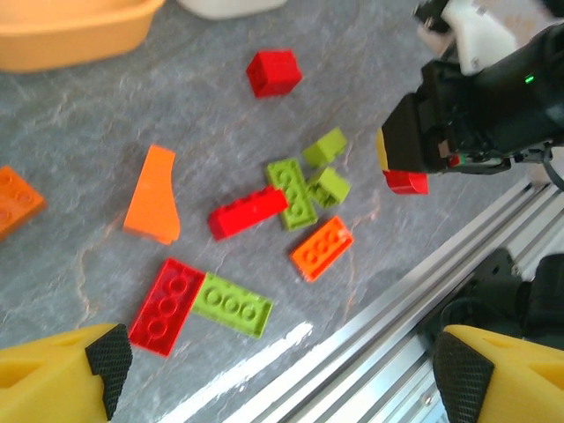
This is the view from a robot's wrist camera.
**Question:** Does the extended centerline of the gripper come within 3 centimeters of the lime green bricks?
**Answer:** No

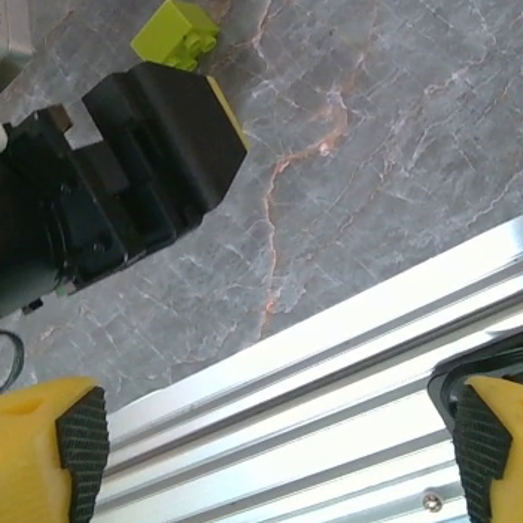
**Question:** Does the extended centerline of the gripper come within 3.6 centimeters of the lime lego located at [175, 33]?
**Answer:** No

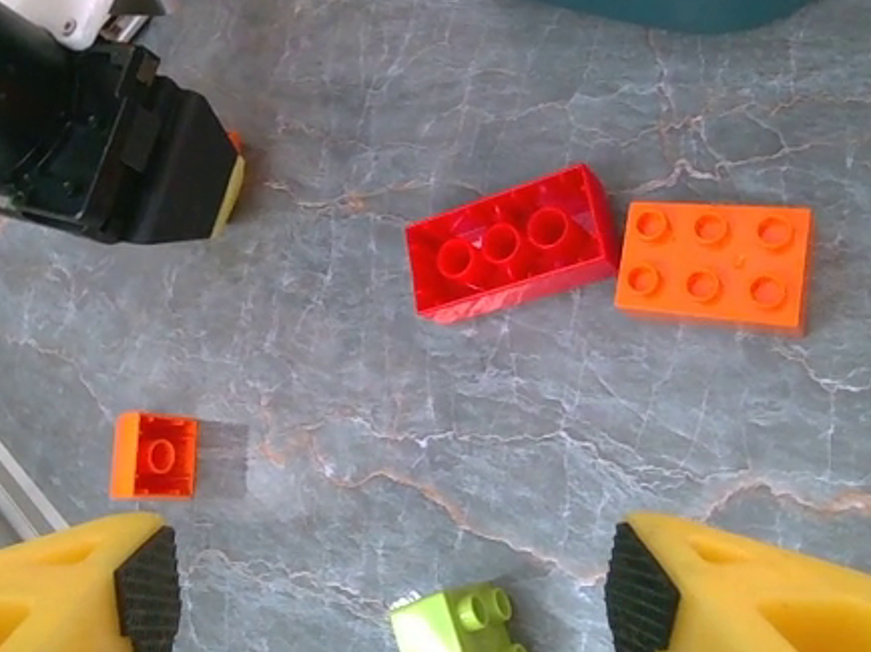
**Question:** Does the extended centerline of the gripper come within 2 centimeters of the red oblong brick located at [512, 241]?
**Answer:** No

